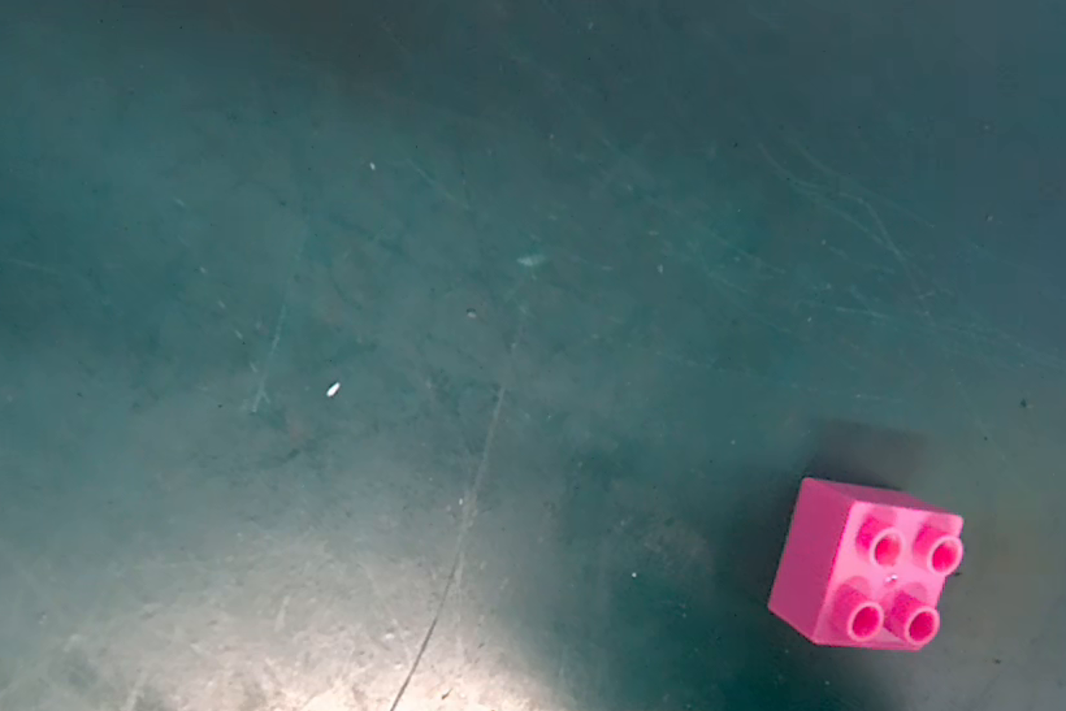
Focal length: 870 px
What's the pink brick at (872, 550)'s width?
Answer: Around 3.6 centimetres across.
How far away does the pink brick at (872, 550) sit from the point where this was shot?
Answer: Depth: 19.2 centimetres.
